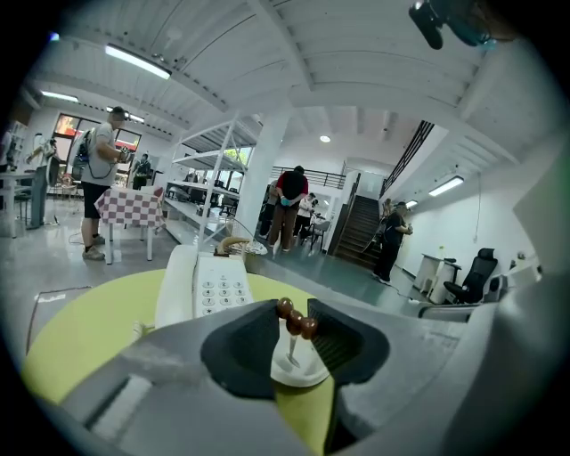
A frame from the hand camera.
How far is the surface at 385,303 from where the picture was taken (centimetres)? 131.8 cm.
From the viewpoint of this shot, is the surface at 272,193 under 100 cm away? No.
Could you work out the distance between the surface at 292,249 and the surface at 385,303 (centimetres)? 180.1 cm.
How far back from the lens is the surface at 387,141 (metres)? 4.421 m.
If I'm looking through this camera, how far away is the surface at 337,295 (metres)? 1.368 m.
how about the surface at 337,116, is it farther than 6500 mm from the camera No.
